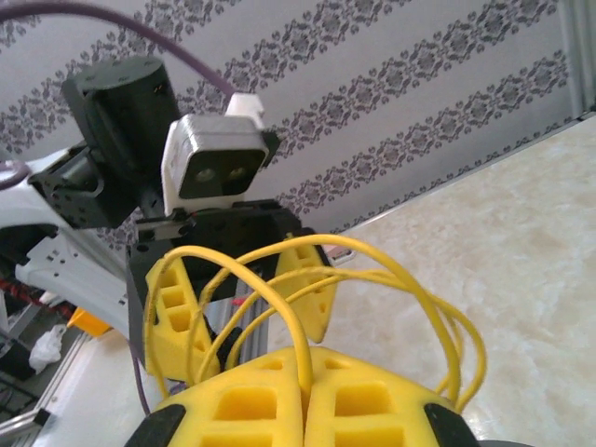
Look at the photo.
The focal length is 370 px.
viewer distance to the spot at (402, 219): 26.4 inches
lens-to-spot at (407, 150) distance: 28.7 inches
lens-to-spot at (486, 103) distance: 26.9 inches
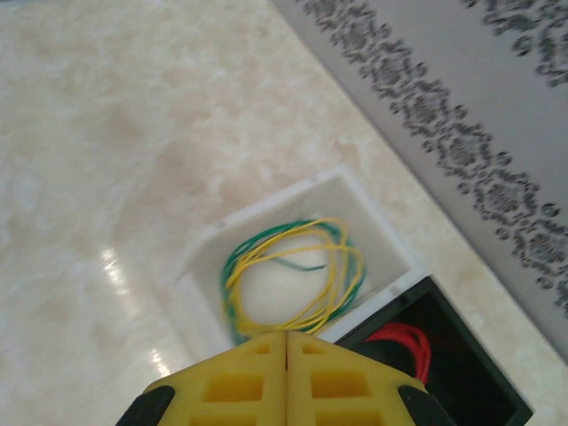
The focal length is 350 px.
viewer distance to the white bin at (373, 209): 11.8 inches
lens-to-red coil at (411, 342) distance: 12.0 inches
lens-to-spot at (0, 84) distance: 14.7 inches
